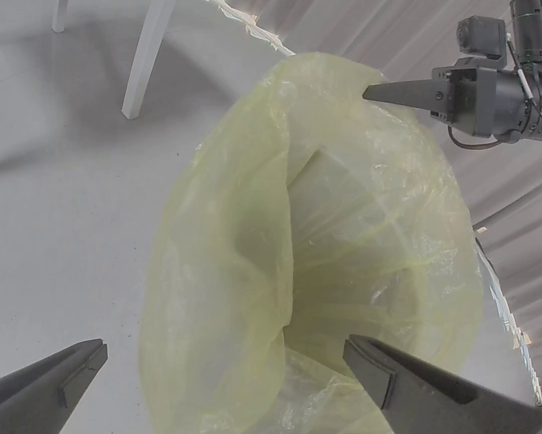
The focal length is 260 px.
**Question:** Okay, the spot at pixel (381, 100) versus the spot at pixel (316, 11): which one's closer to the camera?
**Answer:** the spot at pixel (381, 100)

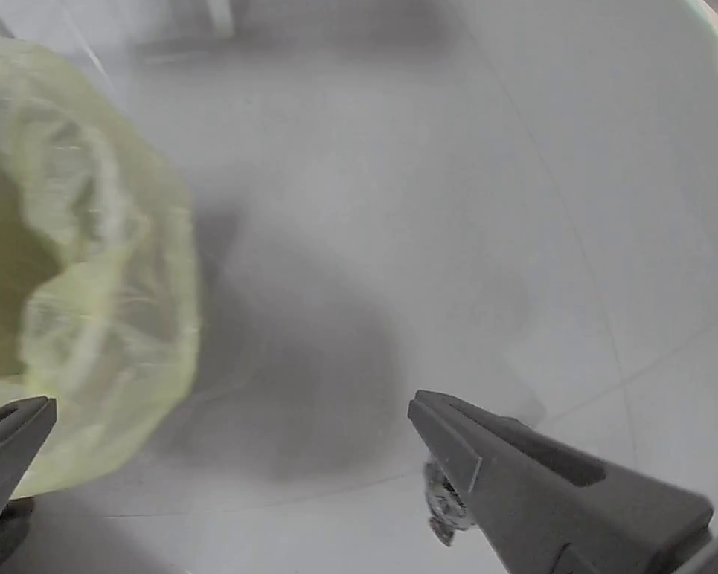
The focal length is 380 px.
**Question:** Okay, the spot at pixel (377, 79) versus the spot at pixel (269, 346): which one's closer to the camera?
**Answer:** the spot at pixel (269, 346)

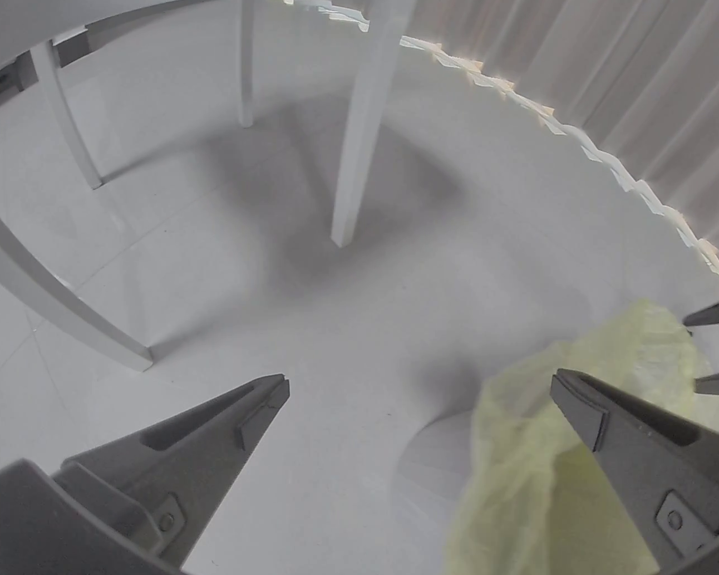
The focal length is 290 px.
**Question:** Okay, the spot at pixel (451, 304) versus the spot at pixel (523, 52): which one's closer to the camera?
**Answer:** the spot at pixel (451, 304)

